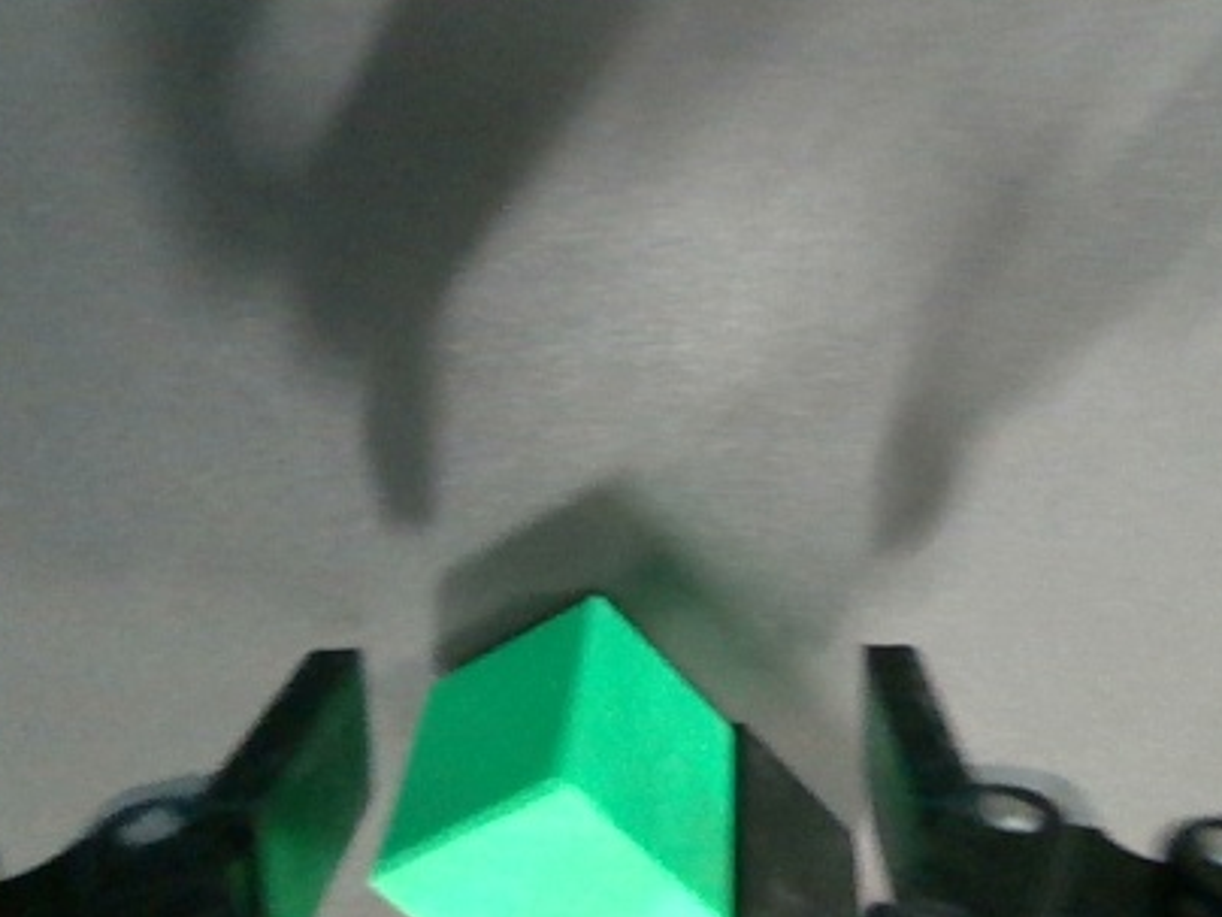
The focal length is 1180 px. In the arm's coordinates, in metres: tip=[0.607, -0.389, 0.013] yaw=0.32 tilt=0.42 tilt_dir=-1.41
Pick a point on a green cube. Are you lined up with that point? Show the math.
Green cube: pixel (564, 824)
Going straight down, the gripper lands at: (616, 750)
Offset right in the image ~ -0.004 m
Offset up in the image ~ 0.006 m (as if seen from straight overhead; perspective puts the point's pixel below the landing spot)
Image right, in the arm's axes = (cos(yaw), sin(yaw)) = (cos(0.32), sin(0.32)) = (0.949, 0.315)
Image up, in the arm's axes = (-sin(yaw), cos(yaw)) = (-0.315, 0.949)
Move = offset right * image right + offset up * image up = -0.004 * (0.949, 0.315) + 0.006 * (-0.315, 0.949) = (-0.006, 0.004) m
Goal = tip + move = (0.607, -0.389) + (-0.006, 0.004) = (0.601, -0.385) m
Length of the move = sqrt((-0.006)**2 + 0.004**2) = 0.007 m
Lined up (within 0.02 m)? 0.007 < 0.02, so yes
